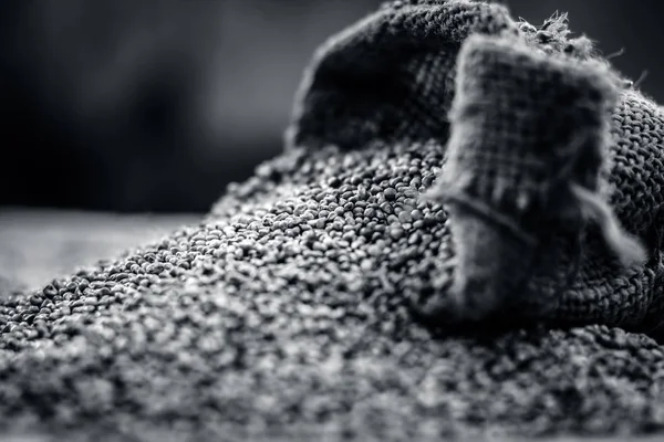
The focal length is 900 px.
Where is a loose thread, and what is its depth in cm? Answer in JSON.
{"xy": [610, 227], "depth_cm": 20.5}
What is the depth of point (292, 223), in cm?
25.5
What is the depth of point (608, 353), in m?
0.224
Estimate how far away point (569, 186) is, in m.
0.209
